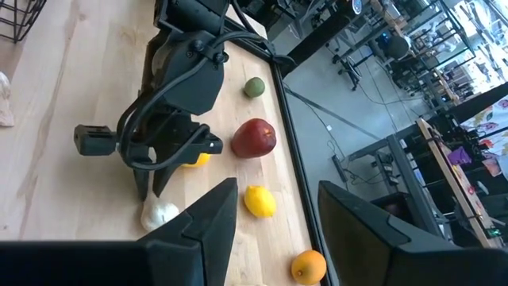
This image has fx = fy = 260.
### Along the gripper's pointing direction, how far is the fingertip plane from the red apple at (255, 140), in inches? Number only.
14.2

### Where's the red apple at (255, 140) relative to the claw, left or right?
left

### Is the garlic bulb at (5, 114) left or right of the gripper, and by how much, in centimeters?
left 29.5

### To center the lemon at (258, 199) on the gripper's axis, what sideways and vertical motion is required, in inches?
left 0.2, down 7.9

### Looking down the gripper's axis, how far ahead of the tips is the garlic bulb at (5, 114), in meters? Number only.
0.187

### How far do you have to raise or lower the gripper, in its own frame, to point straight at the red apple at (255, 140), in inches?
down 4.2

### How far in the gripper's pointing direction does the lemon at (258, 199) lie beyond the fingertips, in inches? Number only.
12.0

